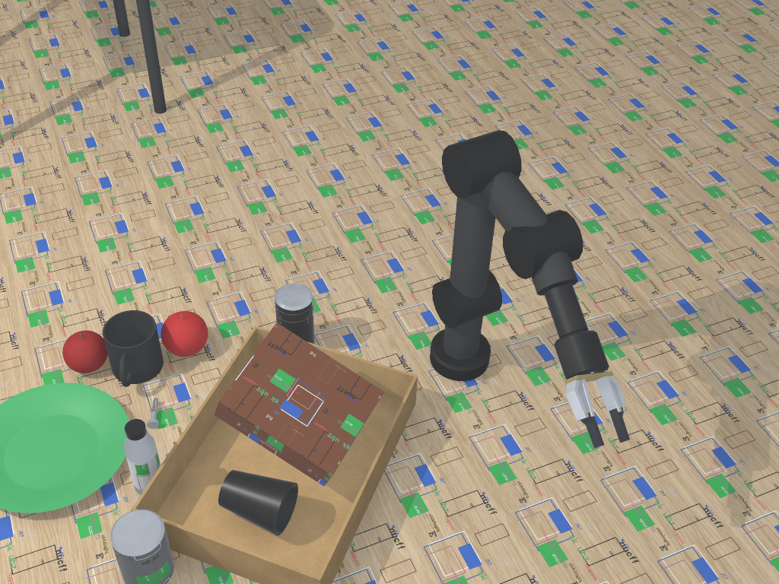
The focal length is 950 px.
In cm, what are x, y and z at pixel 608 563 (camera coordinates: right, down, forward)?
(32.8, 40.6, 142.6)

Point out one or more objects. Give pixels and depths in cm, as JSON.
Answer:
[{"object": "cup", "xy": [259, 499], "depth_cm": 139.9}, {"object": "box", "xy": [299, 404], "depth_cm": 143.7}]

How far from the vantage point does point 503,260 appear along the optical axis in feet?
6.24

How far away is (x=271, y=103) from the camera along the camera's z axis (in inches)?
89.68

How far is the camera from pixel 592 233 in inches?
77.55

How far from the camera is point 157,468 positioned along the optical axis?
4.789 ft

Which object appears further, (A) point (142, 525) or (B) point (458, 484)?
(B) point (458, 484)

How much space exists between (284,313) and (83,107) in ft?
3.10

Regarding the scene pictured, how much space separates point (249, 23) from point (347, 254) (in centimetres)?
95.5

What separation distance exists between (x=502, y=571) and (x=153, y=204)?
106.5 centimetres

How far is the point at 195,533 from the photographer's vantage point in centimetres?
135.7

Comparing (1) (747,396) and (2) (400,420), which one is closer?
(2) (400,420)

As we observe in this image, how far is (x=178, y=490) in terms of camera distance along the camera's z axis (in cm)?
149.1

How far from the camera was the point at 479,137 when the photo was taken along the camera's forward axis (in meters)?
1.40

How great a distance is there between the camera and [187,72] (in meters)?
2.37

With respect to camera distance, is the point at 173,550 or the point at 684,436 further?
the point at 684,436

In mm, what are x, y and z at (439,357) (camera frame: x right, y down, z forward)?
(87, 115, 1664)

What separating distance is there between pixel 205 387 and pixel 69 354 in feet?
0.77
